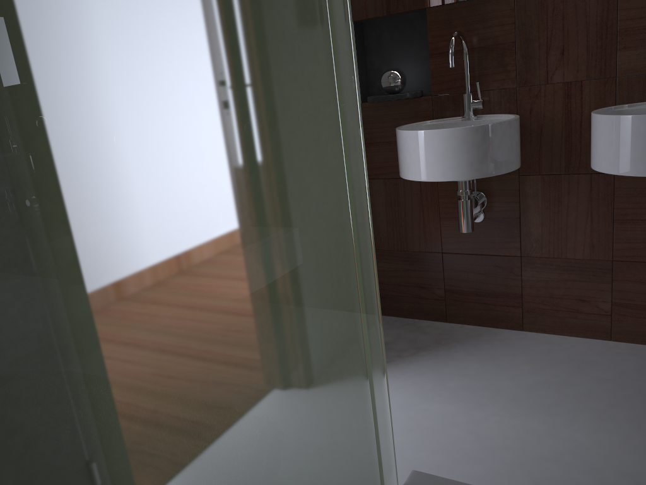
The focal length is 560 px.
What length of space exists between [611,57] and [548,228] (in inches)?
24.4

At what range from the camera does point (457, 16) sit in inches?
79.8

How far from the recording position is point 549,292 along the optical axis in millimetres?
2150

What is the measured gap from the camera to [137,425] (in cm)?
42

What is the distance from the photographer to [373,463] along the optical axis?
2.57 ft

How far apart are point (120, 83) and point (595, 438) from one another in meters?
1.64

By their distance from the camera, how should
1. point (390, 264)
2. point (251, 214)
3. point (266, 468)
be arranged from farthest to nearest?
1. point (390, 264)
2. point (266, 468)
3. point (251, 214)

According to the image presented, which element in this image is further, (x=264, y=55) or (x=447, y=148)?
(x=447, y=148)

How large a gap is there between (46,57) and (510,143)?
1.66 meters

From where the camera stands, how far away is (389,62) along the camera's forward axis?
7.62 feet

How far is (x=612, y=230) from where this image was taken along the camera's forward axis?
198 cm

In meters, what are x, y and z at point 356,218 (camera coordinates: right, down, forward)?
(0.04, -0.03, 0.71)

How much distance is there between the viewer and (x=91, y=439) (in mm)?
385

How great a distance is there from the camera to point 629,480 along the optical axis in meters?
1.41

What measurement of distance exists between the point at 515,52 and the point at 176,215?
1831 millimetres

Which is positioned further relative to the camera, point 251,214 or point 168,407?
point 251,214

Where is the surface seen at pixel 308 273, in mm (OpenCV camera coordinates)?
(-16, 34, 618)

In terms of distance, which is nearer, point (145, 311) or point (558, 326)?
point (145, 311)

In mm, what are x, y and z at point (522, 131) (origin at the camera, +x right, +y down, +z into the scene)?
(723, -402, 2031)

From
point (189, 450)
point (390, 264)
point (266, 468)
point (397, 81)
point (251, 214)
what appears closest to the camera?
point (189, 450)

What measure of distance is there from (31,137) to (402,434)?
157cm

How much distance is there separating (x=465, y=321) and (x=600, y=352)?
53 centimetres

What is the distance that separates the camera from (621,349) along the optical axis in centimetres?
203
